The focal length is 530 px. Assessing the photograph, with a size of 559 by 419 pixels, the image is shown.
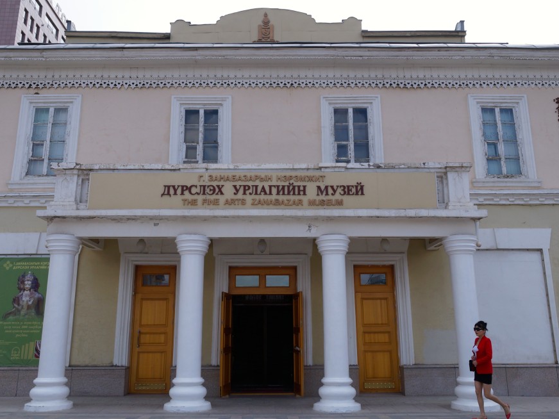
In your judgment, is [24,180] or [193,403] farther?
[24,180]

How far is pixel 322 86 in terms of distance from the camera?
1264 centimetres

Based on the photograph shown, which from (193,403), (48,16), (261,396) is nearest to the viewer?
(193,403)

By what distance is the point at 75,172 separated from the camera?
10.1 m

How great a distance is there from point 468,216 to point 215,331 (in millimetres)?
5797

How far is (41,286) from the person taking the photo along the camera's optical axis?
1165 cm

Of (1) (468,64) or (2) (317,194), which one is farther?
(1) (468,64)

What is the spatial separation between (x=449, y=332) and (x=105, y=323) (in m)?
7.43

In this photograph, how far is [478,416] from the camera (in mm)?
8536

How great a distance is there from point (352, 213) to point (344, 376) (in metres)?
2.85

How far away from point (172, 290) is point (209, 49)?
18.7ft

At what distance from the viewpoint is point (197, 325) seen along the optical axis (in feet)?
30.6

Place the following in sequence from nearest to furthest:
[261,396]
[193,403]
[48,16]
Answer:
[193,403], [261,396], [48,16]

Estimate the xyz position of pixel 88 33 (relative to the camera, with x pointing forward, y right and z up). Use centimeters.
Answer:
(1559, -561, 516)

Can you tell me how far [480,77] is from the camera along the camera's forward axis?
41.5ft

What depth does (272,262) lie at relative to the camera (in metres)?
11.8

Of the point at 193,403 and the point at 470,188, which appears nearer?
the point at 193,403

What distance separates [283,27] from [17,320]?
10.1 meters

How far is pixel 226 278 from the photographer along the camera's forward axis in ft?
38.5

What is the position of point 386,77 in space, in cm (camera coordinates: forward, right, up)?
(1268, 260, 320)

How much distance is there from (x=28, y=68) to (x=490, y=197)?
11.3 meters

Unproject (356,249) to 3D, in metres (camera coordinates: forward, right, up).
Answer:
(11.78, 1.74, -0.90)

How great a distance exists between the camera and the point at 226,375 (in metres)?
11.2
